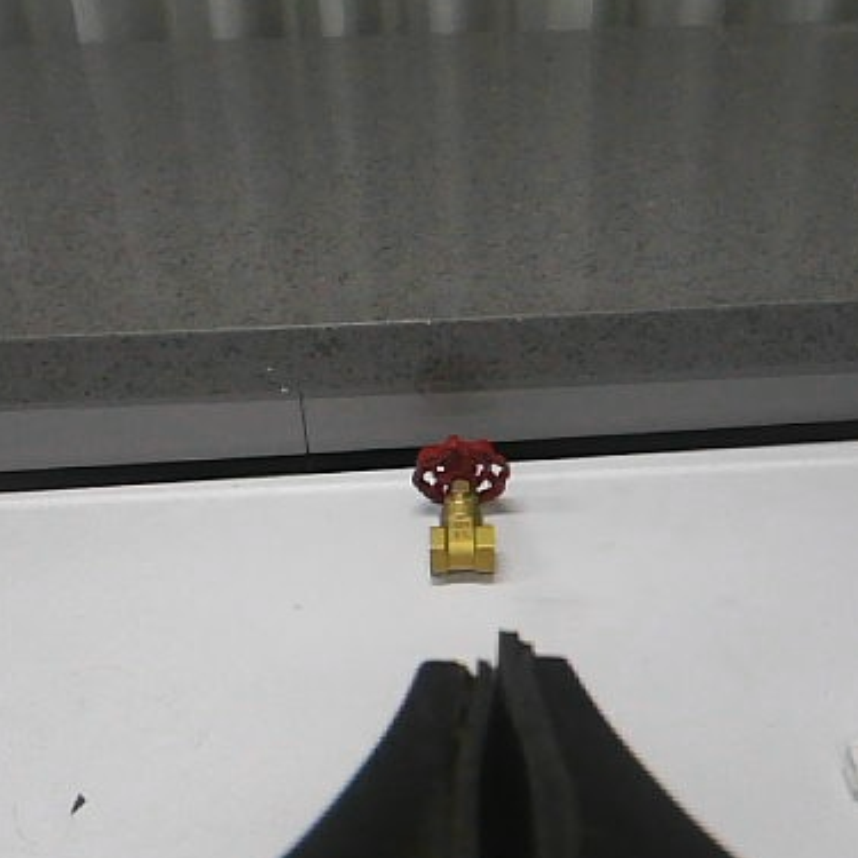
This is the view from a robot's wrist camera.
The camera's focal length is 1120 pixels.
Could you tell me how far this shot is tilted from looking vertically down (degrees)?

58 degrees

